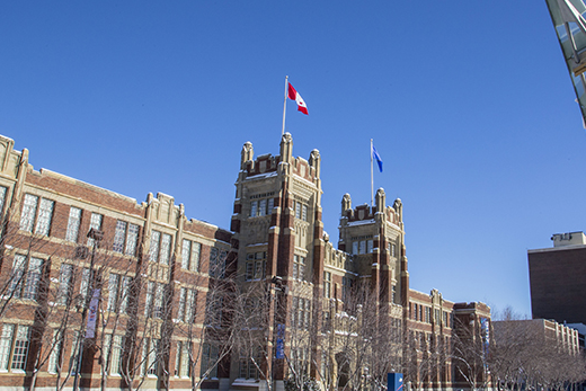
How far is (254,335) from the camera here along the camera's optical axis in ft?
150

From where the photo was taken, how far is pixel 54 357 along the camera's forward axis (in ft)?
117

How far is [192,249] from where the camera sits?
4583cm

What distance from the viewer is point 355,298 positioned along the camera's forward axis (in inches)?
2069

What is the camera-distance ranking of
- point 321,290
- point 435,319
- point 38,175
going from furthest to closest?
point 435,319 > point 321,290 > point 38,175

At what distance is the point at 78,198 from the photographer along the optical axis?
38501 millimetres

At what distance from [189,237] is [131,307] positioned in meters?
12.3

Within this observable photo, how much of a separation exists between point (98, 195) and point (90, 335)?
13.6 meters

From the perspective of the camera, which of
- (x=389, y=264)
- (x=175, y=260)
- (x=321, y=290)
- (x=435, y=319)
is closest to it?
(x=175, y=260)

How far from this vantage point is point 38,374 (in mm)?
34614

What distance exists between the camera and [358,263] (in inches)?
2510

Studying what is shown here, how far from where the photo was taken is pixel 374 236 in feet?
211

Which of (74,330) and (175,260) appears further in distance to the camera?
(175,260)

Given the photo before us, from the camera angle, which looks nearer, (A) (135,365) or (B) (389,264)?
(A) (135,365)

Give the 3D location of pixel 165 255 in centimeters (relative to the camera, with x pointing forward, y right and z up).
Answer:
(4341, -924, -433)

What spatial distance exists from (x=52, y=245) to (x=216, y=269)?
46.4 feet

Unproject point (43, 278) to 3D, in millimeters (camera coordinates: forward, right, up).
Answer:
(34827, -14257, -4775)

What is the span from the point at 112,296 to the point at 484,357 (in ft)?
151

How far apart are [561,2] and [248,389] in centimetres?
3850

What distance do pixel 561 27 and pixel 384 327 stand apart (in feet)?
113

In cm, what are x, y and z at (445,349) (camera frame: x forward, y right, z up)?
(7343, 1939, -1960)

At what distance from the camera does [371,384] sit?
52.4 meters

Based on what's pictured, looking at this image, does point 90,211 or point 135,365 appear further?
point 90,211
